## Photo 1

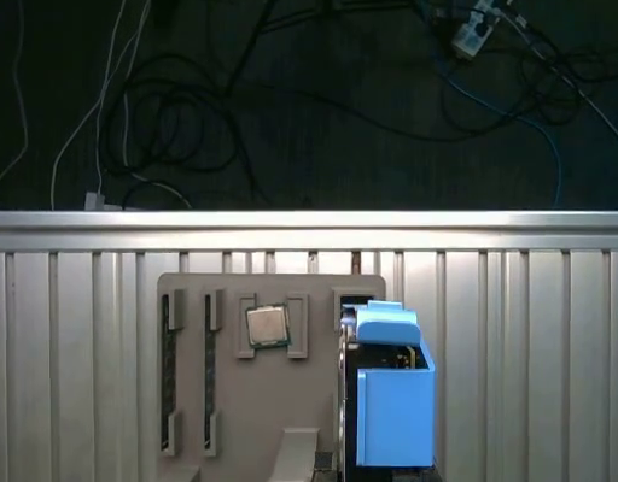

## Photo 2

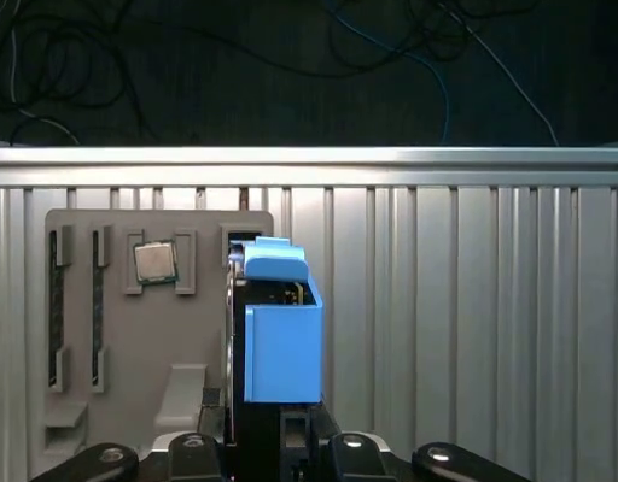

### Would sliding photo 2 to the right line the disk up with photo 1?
yes

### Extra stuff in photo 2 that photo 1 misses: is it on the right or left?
right

